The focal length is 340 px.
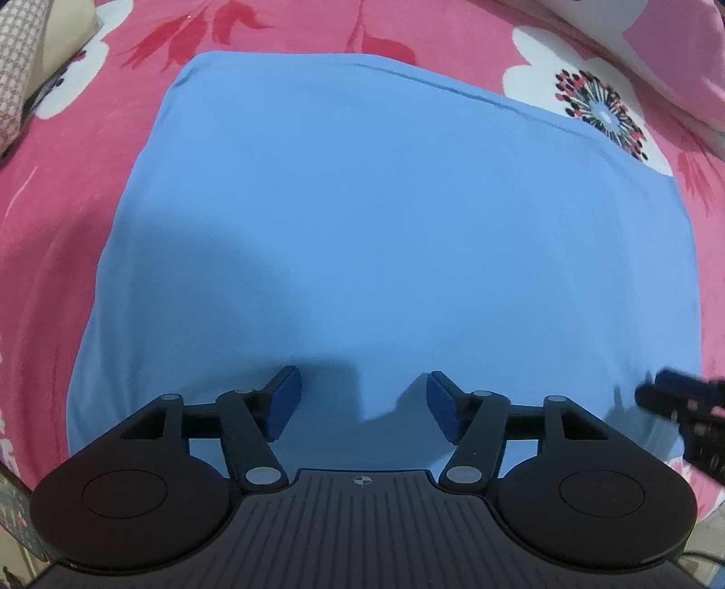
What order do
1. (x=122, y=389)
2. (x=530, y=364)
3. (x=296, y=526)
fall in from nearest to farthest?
(x=296, y=526) < (x=122, y=389) < (x=530, y=364)

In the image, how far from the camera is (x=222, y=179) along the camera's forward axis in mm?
158

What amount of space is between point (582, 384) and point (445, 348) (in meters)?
0.092

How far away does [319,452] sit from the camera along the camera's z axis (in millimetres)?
143

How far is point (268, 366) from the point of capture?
146 mm

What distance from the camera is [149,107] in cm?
16.5

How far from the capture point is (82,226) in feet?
0.472

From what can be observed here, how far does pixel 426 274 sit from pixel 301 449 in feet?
0.333

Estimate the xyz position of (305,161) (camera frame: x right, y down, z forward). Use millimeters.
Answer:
(-30, -71, 166)

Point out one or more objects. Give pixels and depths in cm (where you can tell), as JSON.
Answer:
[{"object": "blue garment", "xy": [385, 235], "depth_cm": 16.4}, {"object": "pink floral bedcover", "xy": [68, 190]}]

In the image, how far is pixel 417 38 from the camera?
0.202 metres

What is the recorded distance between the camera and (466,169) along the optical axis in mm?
178

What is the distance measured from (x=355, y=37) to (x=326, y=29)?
0.023m

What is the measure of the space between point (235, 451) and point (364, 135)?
166 mm

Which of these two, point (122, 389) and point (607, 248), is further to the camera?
point (607, 248)

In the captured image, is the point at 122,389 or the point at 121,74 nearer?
the point at 122,389

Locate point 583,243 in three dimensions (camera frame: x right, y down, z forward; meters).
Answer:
(0.139, -0.034, 0.180)

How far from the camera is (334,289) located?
0.156m
